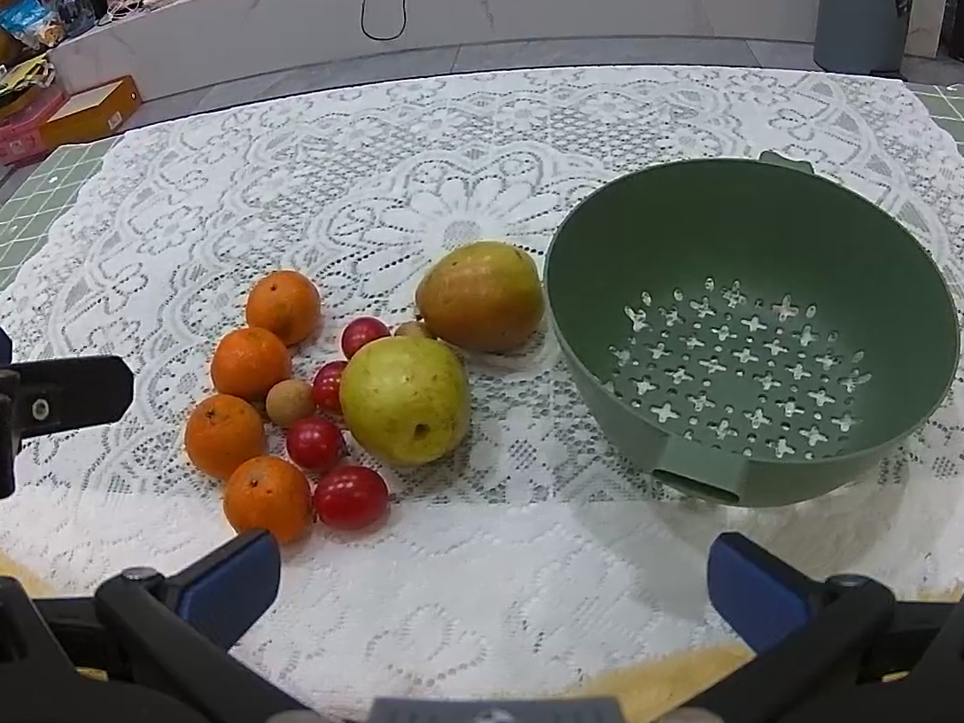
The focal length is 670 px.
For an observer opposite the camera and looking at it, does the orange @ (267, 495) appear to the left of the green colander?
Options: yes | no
no
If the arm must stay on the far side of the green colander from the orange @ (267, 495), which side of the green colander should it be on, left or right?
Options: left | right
right
